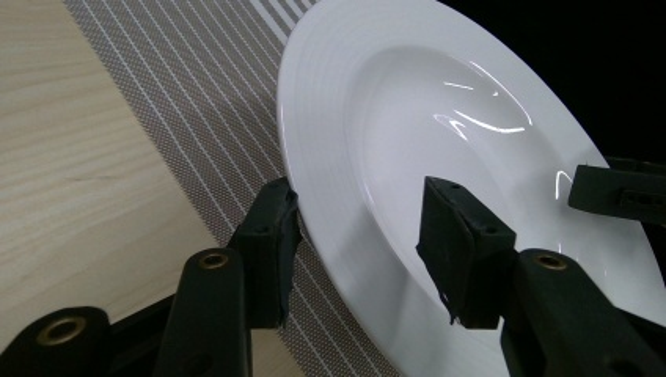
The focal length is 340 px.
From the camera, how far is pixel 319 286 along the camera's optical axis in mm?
216

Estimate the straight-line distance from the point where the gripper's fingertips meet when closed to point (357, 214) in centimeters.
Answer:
1.3

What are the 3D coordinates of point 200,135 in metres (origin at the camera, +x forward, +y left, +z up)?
(0.229, 0.089, 0.036)

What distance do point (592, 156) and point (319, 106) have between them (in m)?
0.19

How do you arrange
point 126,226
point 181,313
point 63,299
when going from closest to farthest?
point 181,313 < point 63,299 < point 126,226

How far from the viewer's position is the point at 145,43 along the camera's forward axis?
244 millimetres

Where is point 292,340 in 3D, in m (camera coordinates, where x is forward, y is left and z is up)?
(0.193, 0.023, -0.086)

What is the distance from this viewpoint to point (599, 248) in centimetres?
18.6

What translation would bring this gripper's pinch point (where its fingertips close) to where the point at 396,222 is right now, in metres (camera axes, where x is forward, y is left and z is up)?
(0.037, -0.018, -0.007)

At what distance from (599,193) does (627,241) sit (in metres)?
0.04

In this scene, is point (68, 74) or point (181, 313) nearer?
point (181, 313)

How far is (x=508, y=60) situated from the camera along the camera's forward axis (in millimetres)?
209

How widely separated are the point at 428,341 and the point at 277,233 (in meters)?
0.05

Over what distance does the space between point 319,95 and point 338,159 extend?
25mm

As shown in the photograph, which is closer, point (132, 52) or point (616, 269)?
point (616, 269)

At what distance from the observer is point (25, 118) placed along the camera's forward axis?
18.3 cm

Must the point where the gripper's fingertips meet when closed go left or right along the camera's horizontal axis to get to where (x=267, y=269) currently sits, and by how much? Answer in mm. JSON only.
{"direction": "left", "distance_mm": 24}

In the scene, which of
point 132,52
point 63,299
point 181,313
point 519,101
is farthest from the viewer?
point 132,52

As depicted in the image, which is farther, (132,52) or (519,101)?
(132,52)

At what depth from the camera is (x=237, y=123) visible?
0.25m

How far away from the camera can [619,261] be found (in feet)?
0.60

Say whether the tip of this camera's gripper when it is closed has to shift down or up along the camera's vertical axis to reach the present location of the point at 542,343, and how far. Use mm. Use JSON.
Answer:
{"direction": "down", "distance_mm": 18}

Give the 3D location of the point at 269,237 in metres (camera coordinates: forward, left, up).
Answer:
(0.072, 0.014, -0.010)

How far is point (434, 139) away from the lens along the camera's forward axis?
186 mm

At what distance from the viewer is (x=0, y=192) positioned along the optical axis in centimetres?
16.3

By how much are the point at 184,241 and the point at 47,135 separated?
93 mm

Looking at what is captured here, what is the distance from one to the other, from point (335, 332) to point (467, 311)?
0.476 ft
